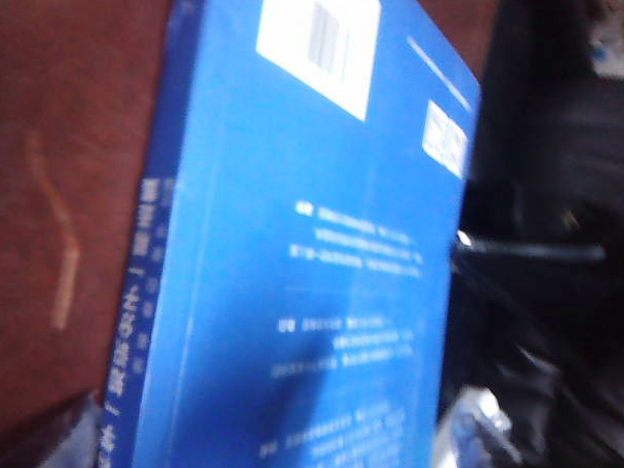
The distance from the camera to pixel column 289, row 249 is 145 mm.
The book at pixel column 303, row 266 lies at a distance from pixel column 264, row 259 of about 18 mm.
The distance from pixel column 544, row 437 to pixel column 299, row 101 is 414 mm.
